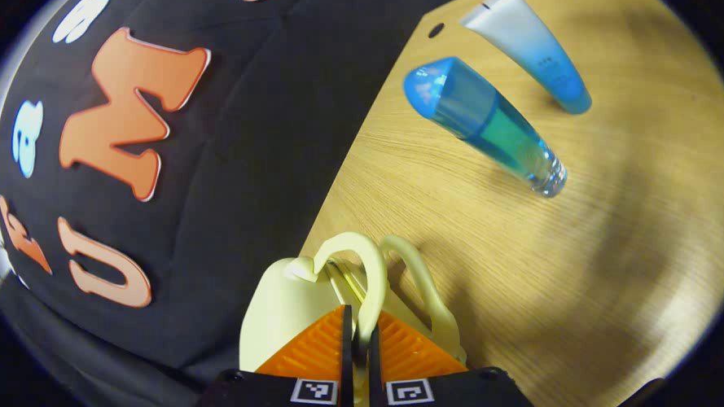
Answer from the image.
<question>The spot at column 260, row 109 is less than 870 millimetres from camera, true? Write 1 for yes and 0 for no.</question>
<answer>1</answer>
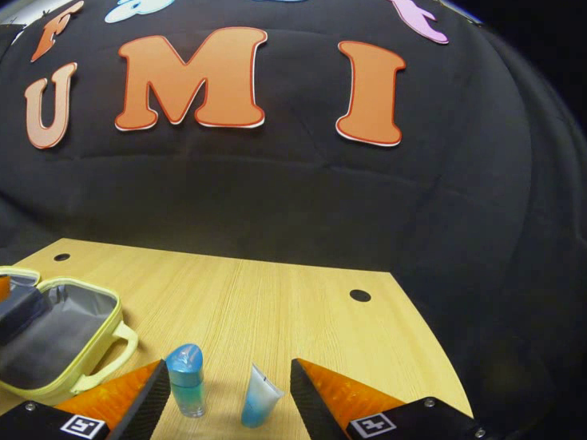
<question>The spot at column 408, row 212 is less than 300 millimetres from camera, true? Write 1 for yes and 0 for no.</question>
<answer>0</answer>
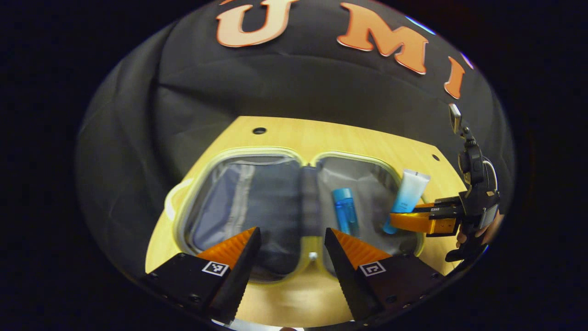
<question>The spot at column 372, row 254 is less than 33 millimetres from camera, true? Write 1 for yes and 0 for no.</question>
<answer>0</answer>
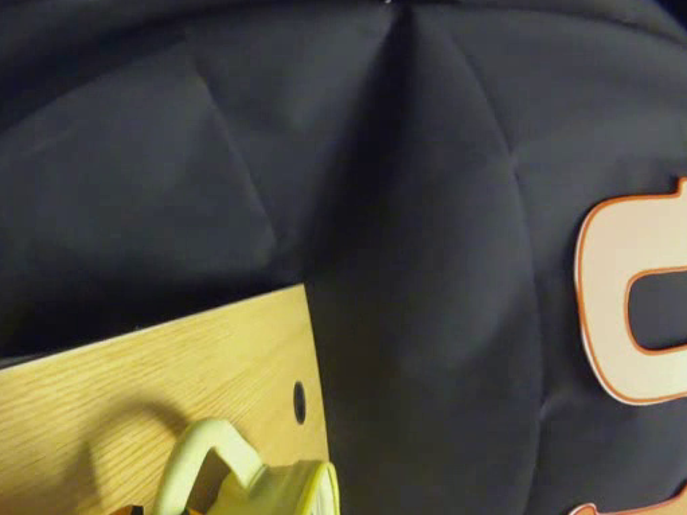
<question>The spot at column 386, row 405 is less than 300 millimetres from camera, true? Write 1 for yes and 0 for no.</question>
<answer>0</answer>
